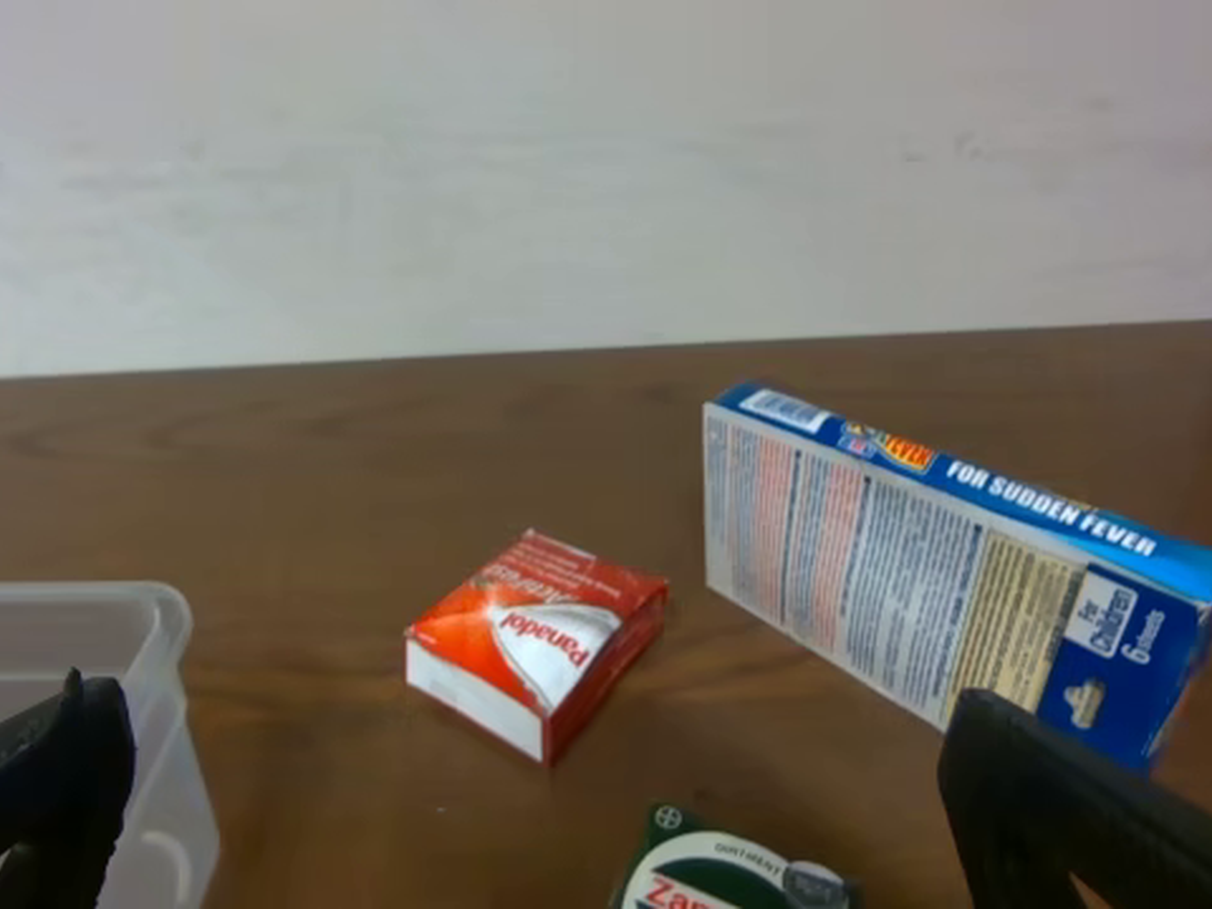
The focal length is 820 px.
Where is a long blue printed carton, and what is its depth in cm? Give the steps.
Position in the image: (950, 579)
Opposite edges: (705, 503), (1190, 679)
Span in pixels = sqrt((1190 - 705)^2 + (679 - 503)^2) = 516 px
Actual span: about 16.8 cm
Depth = focal length * actual span / span in pixels = 820 * 16.8 / 516 = 26.7 cm
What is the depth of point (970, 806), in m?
0.09
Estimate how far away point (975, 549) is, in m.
0.26
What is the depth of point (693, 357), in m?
0.60
